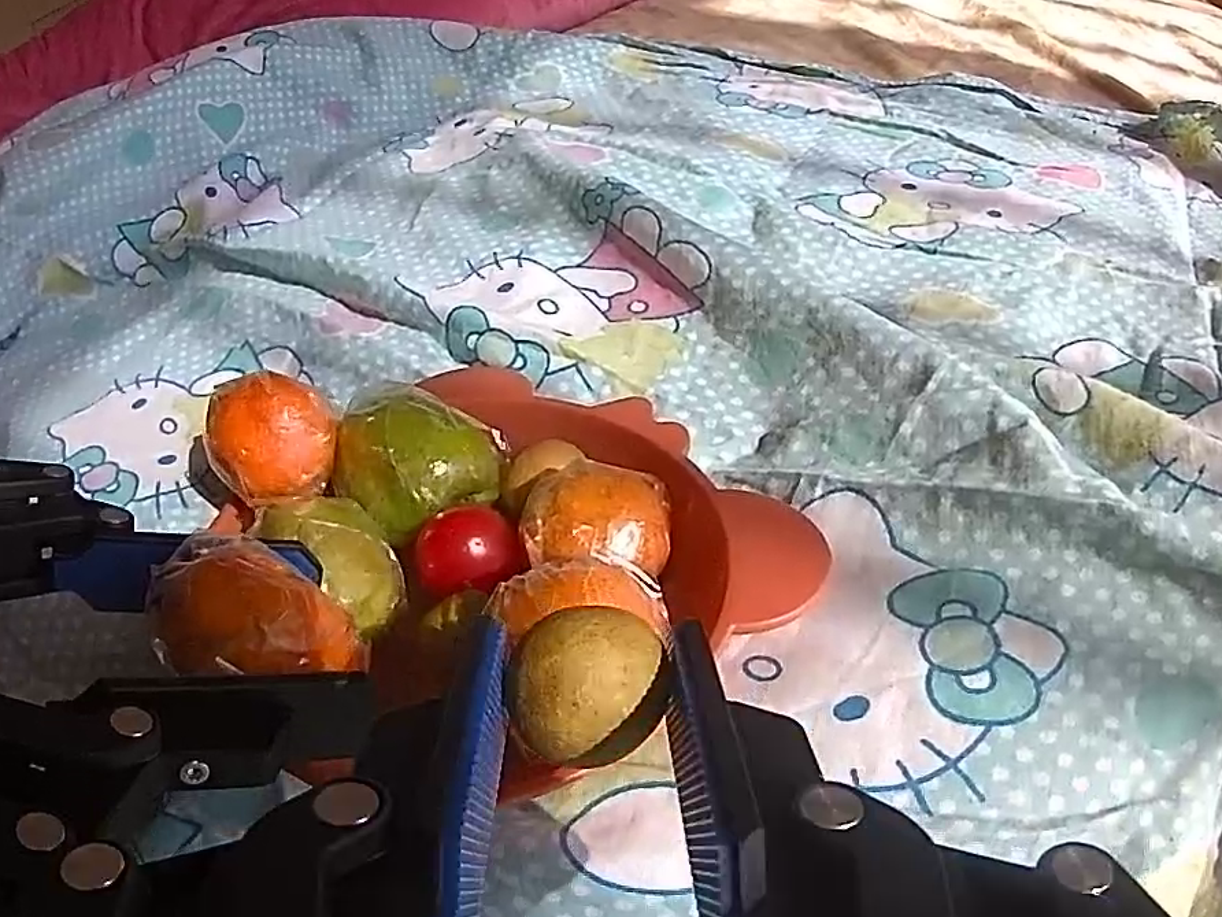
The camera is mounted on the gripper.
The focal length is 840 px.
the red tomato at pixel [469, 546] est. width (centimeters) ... 2.8
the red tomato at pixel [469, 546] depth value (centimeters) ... 20.5
